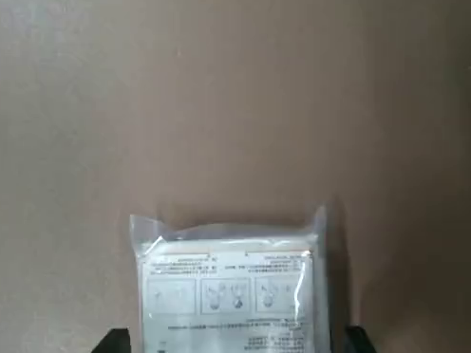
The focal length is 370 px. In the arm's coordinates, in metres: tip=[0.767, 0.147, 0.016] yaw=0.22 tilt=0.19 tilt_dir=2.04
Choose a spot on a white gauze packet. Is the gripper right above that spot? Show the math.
White gauze packet: at (230, 343)
Going straight down, the gripper lands at: (240, 331)
Error right in the picture: about -0.002 m
Error up in the picture: about 0.000 m
Picture right, in the arm's axes = (cos(yaw), sin(yaw)) = (cos(0.22), sin(0.22)) = (0.976, 0.218)
Picture up, in the arm's axes = (-sin(yaw), cos(yaw)) = (-0.218, 0.976)
Move = error right * picture right + error up * picture up = -0.002 * (0.976, 0.218) + 0.000 * (-0.218, 0.976) = (-0.002, 0.000) m
Target = tip + move = (0.767, 0.147) + (-0.002, 0.000) = (0.765, 0.147) m
Length of the move = sqrt((-0.002)^2 + 0.000^2) = 0.002 m
Lined up (within 0.02 m)? 0.002 < 0.02, so yes
